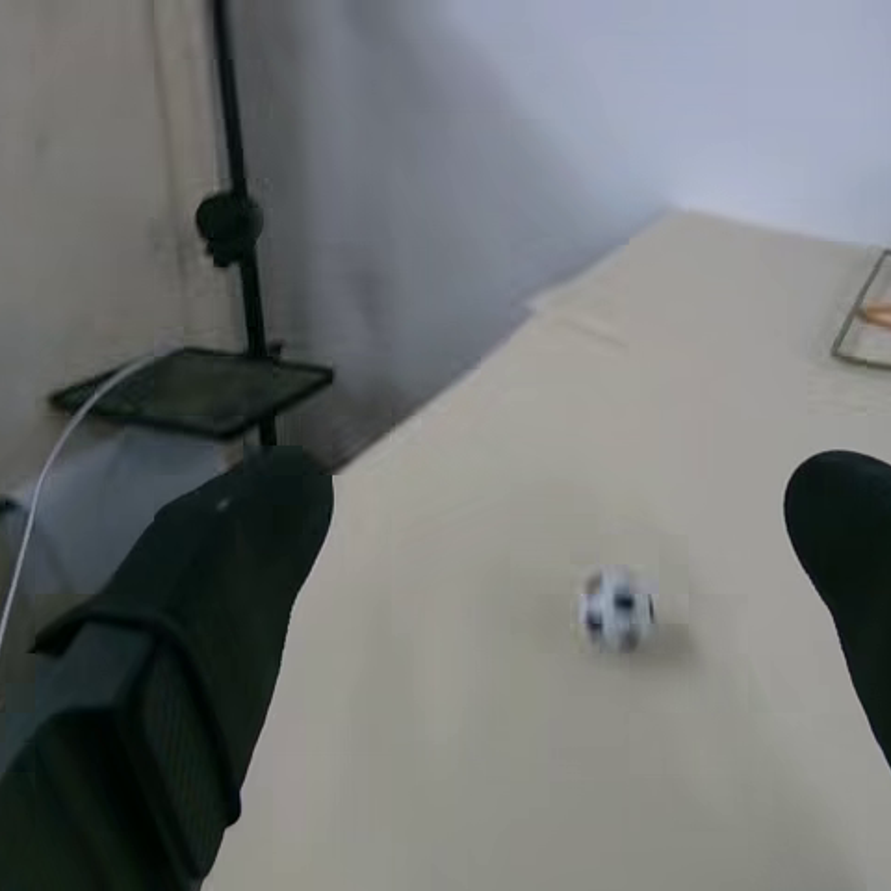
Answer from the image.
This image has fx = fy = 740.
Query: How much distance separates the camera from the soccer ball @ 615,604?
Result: 20.9 cm or so.
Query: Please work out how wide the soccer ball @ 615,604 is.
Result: roughly 2.1 cm
